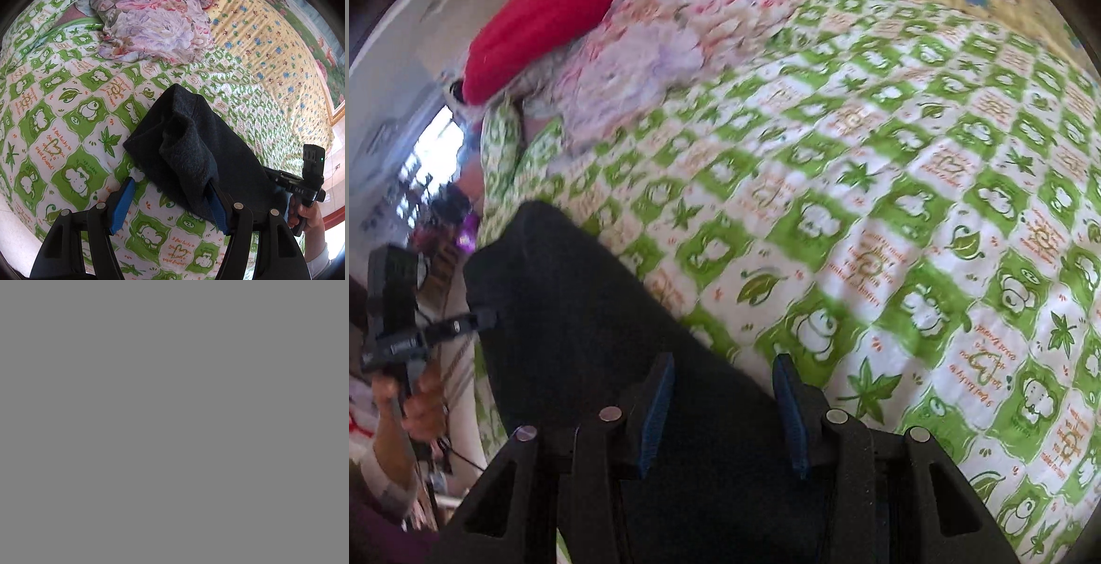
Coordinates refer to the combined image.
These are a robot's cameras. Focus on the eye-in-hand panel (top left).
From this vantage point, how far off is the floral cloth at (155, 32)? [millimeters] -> About 198 millimeters from the camera.
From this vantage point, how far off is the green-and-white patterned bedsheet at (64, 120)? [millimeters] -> About 100 millimeters from the camera.
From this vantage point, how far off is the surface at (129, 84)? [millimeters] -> About 161 millimeters from the camera.
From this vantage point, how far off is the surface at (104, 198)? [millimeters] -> About 95 millimeters from the camera.
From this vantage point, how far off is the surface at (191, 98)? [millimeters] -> About 146 millimeters from the camera.
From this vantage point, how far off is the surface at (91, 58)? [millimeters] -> About 150 millimeters from the camera.
